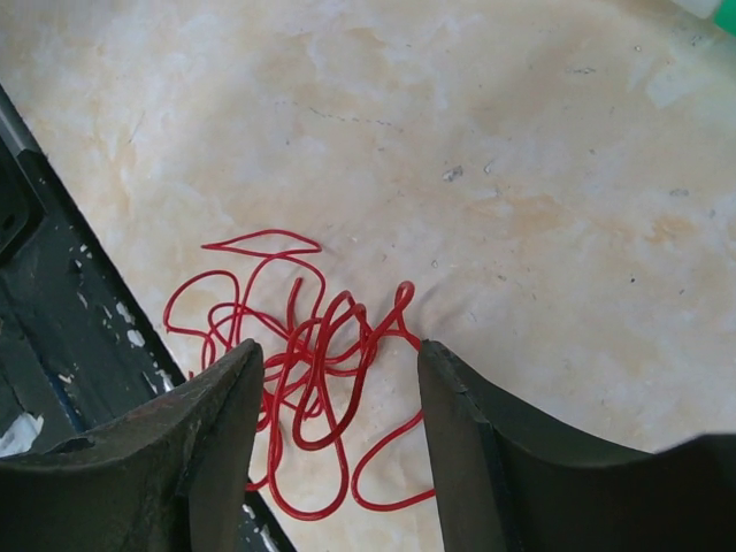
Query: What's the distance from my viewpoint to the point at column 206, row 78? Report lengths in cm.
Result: Roughly 26.1 centimeters from the viewpoint.
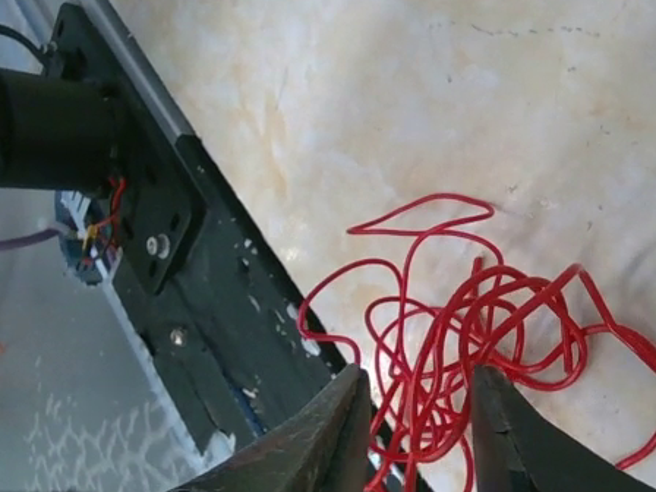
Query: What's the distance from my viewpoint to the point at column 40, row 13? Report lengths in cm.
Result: Roughly 49.6 centimeters from the viewpoint.
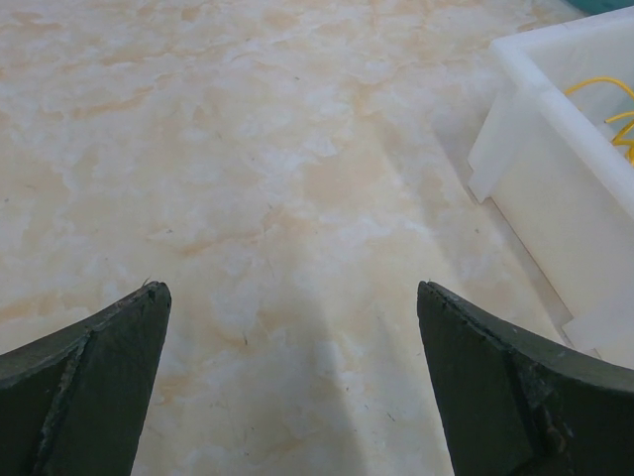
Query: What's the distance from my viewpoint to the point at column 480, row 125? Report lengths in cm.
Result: Roughly 28.2 centimeters from the viewpoint.
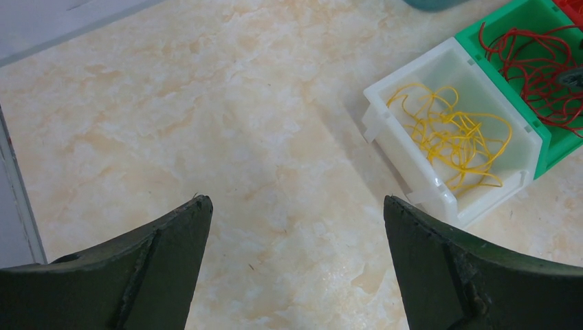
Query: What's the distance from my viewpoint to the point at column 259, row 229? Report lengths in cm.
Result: Roughly 35.0 centimeters from the viewpoint.
